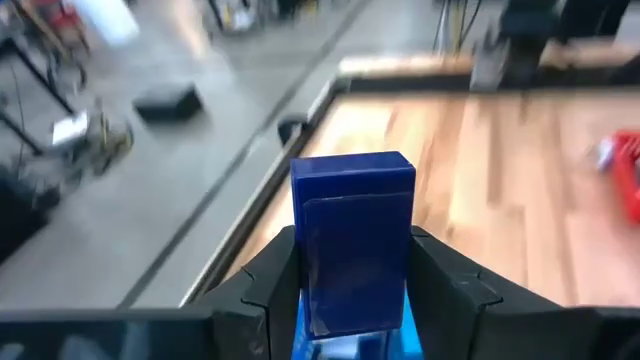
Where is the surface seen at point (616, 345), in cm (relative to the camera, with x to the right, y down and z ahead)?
(3.3, 1.8, 3.6)

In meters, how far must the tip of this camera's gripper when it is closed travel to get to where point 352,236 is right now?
0.018

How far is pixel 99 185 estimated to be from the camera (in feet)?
7.665

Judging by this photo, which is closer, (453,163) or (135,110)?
(453,163)

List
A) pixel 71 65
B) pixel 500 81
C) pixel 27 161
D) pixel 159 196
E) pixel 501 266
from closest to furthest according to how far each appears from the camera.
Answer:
pixel 501 266, pixel 500 81, pixel 159 196, pixel 27 161, pixel 71 65

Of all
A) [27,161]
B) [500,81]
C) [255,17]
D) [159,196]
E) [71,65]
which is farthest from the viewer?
[255,17]

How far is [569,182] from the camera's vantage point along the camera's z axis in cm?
42.2

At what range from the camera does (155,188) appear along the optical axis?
213.9 cm

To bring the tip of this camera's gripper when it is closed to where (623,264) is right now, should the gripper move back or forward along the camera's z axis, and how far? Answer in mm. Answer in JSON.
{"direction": "forward", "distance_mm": 226}

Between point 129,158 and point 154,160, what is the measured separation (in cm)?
29.0

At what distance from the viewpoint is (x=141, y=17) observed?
17.119ft

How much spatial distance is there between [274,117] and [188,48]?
2.540m

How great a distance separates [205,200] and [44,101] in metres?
3.222

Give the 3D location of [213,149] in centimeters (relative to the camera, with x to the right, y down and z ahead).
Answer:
(-78.0, -23.9, 230.7)

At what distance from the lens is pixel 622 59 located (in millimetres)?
549

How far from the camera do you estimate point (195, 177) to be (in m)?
2.112

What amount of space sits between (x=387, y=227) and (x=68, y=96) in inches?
179.48

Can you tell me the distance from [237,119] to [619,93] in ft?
7.724

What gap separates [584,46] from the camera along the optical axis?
62.1 cm

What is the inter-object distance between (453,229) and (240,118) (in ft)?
7.696

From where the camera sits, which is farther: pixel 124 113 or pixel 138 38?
pixel 138 38

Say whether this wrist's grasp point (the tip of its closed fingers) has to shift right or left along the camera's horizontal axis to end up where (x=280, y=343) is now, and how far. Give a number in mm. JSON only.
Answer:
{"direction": "left", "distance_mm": 19}

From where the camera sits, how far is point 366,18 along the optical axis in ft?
11.348

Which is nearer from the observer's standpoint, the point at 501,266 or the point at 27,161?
the point at 501,266

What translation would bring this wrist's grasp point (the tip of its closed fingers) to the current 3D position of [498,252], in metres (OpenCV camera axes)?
(0.196, 0.063, 0.268)

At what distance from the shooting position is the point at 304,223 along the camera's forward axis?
90 mm

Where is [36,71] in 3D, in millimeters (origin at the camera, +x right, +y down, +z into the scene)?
(-2519, -981, 2820)
